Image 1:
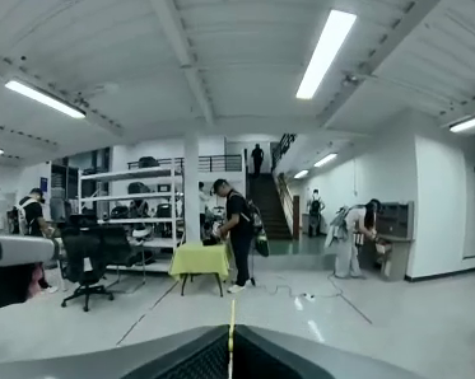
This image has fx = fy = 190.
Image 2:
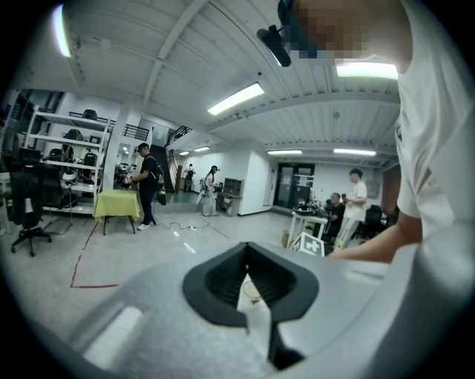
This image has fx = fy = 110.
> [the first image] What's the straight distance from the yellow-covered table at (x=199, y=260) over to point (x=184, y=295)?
2 ft
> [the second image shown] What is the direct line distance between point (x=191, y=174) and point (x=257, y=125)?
13 ft
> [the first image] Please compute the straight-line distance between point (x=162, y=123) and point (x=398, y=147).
15 ft
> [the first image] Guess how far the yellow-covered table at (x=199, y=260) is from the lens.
7 ft
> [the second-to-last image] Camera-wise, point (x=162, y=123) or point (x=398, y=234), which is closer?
point (x=398, y=234)
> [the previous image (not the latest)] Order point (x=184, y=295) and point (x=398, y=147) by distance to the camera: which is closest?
point (x=184, y=295)
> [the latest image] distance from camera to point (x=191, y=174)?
18 ft
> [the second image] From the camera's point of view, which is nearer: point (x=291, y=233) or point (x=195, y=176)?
point (x=291, y=233)
